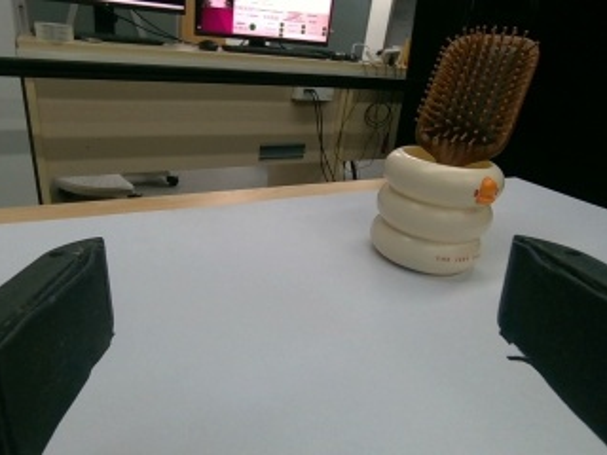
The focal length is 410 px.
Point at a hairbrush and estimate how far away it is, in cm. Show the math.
Location: (478, 82)
Edge pixels: (431, 78), (518, 111)
Span in pixels = sqrt((518 - 431)^2 + (111 - 78)^2) = 93 px
True span ≈ 8.2 cm
Distance = focal length * true span / span in pixels = 410 * 8.2 / 93 = 36.2 cm
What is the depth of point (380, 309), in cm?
31.7
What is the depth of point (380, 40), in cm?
372.1
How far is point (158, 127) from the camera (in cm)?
145.5
